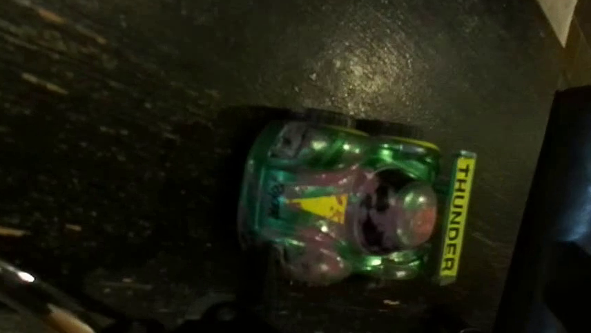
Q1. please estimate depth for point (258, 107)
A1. 17.4 cm.

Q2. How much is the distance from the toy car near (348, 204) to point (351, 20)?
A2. 8.0 cm.

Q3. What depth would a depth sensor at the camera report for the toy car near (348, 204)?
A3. 16.2 cm.

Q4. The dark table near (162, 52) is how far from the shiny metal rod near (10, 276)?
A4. 7.1 cm.

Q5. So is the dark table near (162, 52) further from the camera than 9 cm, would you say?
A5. Yes.

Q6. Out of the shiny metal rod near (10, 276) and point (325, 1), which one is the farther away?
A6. Point (325, 1).

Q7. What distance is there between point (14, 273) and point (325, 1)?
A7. 13.5 cm.

